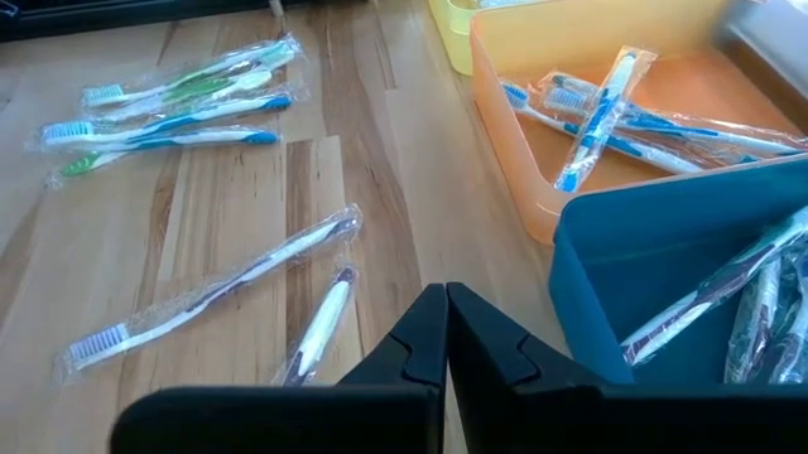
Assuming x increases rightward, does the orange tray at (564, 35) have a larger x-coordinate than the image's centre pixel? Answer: Yes
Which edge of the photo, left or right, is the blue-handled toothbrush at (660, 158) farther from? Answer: Left
